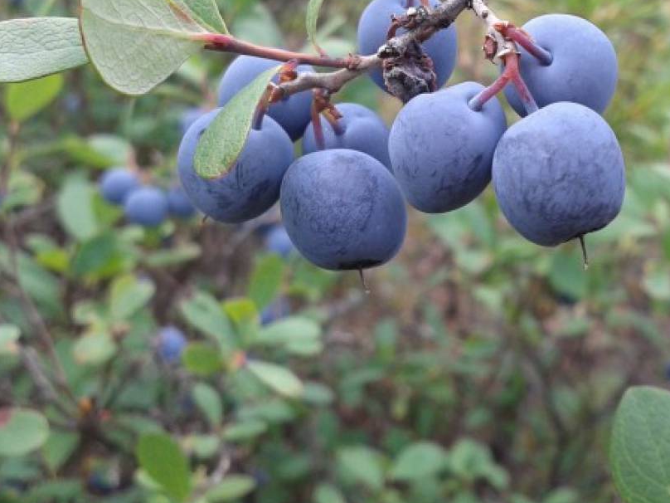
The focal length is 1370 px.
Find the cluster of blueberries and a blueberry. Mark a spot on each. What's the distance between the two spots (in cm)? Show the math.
Cluster of blueberries: at (427, 148), depth ≈ 10.2 cm
Blueberry: at (559, 173), depth ≈ 9.9 cm
Offset across the image ≈ 1.0 cm
Depth offset = 10.2 − 9.9 = 0.3 cm
Total distance = √(offset across the image² + depth offset²) = √(1.0² + 0.3²) = 1.0 cm
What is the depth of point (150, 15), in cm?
10.0
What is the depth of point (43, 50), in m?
0.102
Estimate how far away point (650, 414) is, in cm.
12.0
